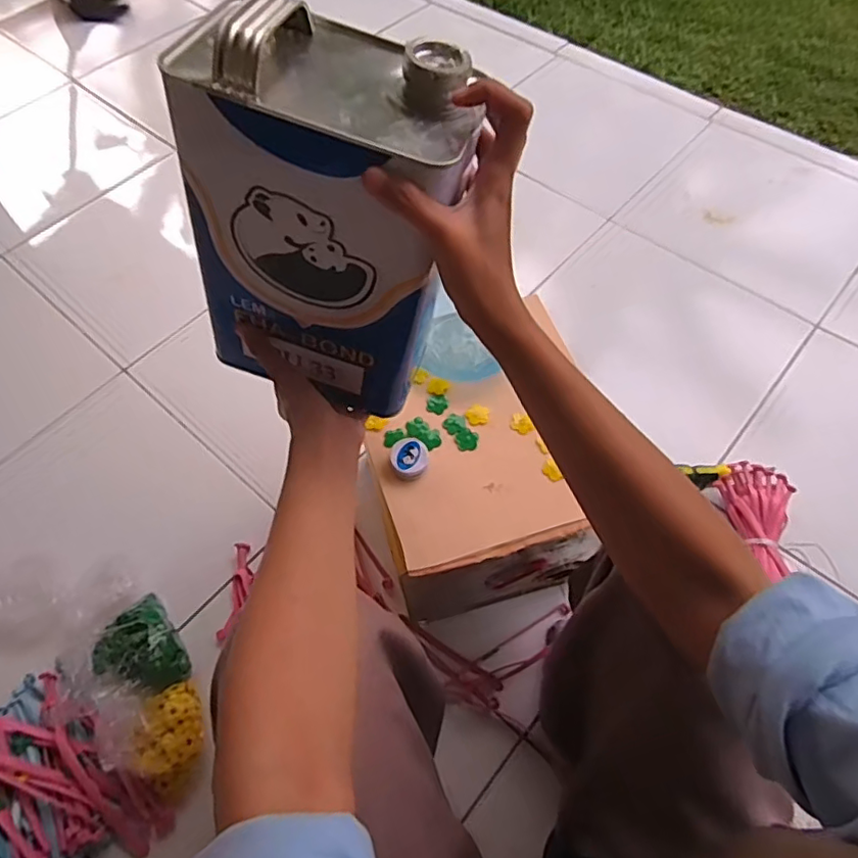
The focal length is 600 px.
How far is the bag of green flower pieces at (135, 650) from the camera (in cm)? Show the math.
Opposite edges: (118, 614), (158, 693)
Real size ≈ 10.5 cm
Size in pixels = √((158 - 118)² + (693 - 614)²) = 89 px
Depth = focal length · real size / size in pixels = 600 · 10.5 / 89 = 70.8 cm
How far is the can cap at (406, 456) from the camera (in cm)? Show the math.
Opposite edges: (409, 437), (409, 480)
Real size ≈ 4.2 cm
Size in pixels = 480 - 437 = 43 px
Depth = focal length · real size / size in pixels = 600 · 4.2 / 43 = 58.6 cm
